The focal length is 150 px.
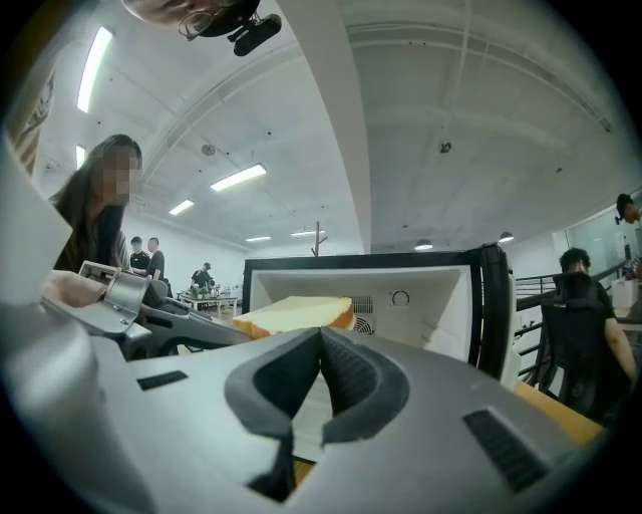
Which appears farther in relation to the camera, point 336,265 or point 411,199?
point 411,199

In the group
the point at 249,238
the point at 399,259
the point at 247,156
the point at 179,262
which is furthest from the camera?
the point at 249,238

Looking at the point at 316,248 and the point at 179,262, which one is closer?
the point at 316,248

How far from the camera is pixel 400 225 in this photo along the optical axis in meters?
4.872

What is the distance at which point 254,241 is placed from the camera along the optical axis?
20.202ft

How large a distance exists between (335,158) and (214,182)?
2.966 m

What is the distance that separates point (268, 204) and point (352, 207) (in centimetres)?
255.4

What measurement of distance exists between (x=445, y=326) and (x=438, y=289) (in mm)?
73

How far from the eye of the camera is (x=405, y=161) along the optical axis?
7.947 ft

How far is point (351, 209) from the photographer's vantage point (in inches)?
180.65

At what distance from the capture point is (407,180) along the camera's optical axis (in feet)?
9.513

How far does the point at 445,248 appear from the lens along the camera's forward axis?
17.035 feet

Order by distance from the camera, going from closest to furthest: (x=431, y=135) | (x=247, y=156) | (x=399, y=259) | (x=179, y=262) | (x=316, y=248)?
1. (x=399, y=259)
2. (x=316, y=248)
3. (x=431, y=135)
4. (x=247, y=156)
5. (x=179, y=262)

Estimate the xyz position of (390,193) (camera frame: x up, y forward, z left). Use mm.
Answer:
(1512, 3390, -1717)

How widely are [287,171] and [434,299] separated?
3521 millimetres

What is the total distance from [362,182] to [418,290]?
1.277m

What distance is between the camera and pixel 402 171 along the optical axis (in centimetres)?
267.5

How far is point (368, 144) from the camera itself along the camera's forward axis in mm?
2205

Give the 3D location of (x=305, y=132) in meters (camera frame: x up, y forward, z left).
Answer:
(2.043, 2.116, 0.256)

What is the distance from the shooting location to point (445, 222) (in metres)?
4.339

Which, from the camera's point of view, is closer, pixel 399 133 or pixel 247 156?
pixel 399 133

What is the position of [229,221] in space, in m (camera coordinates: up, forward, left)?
(1.247, 5.103, 3.420)

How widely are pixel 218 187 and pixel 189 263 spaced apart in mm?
3604
